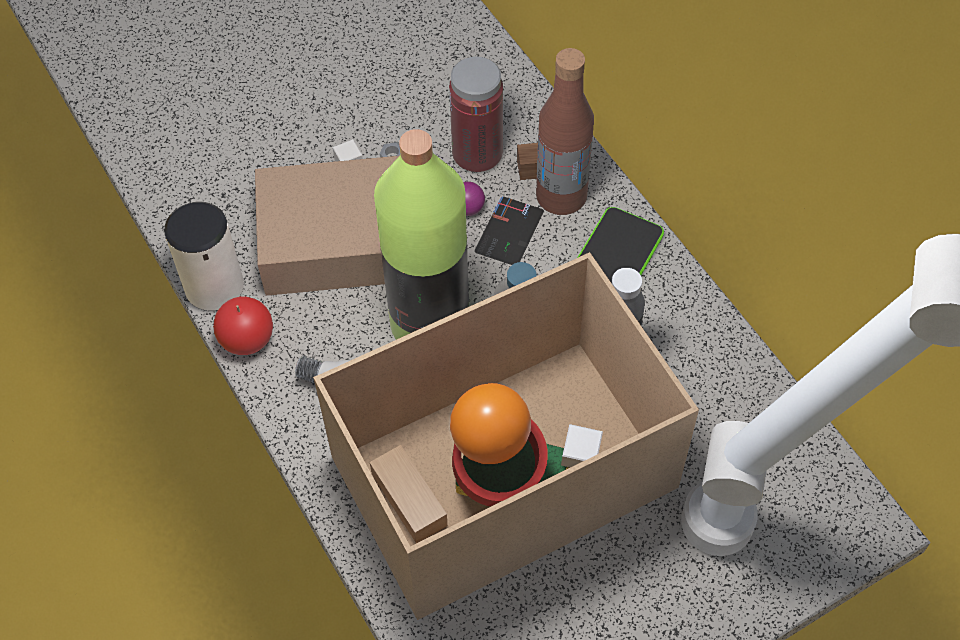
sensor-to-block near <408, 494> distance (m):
1.39
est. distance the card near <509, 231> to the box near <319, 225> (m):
0.22
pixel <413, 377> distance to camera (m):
1.39
